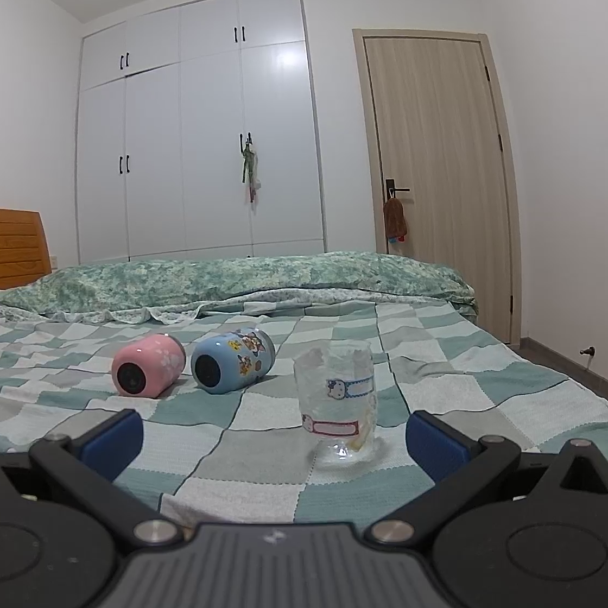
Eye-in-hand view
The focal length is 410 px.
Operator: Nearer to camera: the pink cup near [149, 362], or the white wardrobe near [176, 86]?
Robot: The pink cup
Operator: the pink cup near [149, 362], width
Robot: Approximately 0.08 m
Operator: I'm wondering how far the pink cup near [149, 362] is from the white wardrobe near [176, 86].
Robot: Approximately 2.45 m
